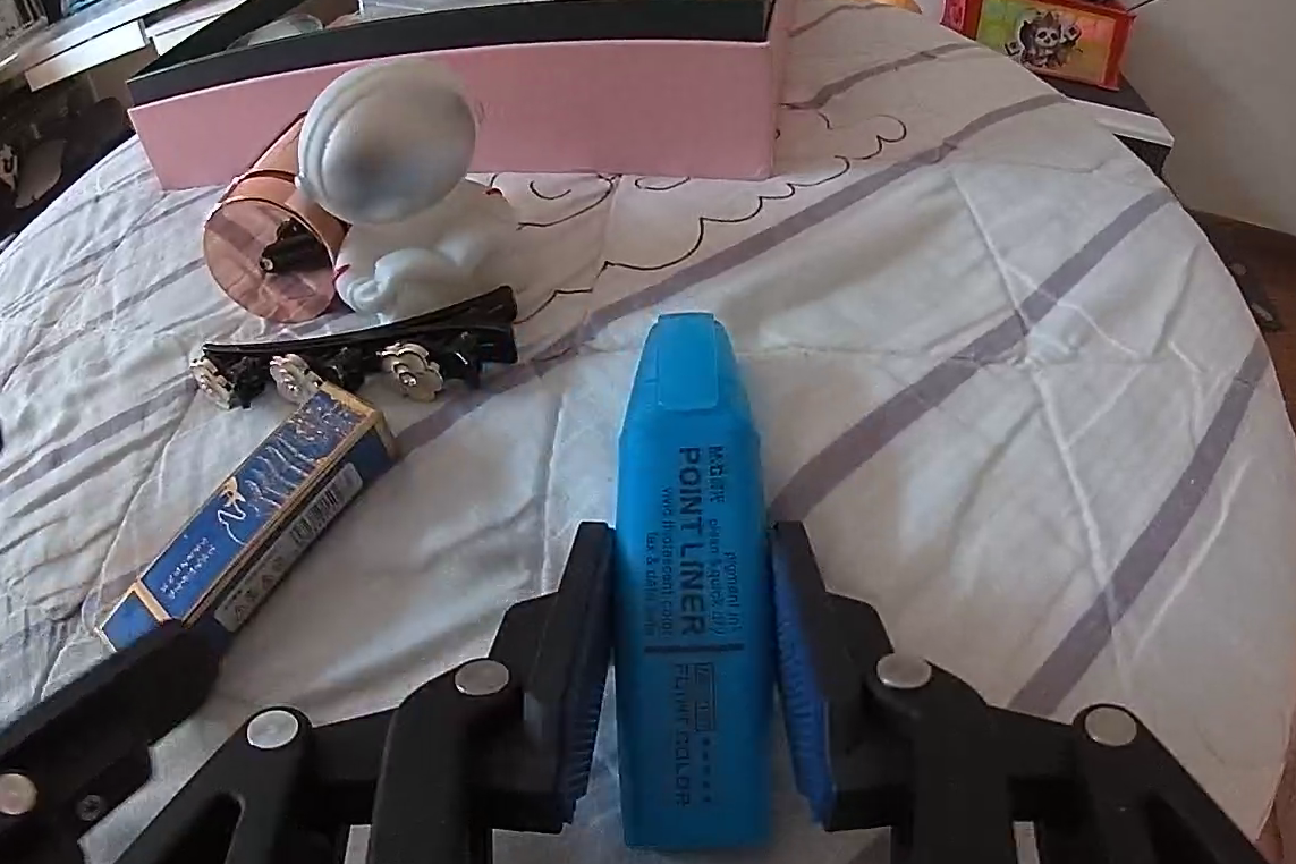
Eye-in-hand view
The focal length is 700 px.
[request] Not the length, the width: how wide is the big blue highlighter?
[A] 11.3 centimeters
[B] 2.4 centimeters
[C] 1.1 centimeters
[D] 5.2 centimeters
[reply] [B] 2.4 centimeters
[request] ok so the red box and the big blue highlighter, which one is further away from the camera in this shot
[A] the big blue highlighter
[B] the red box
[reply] [B] the red box
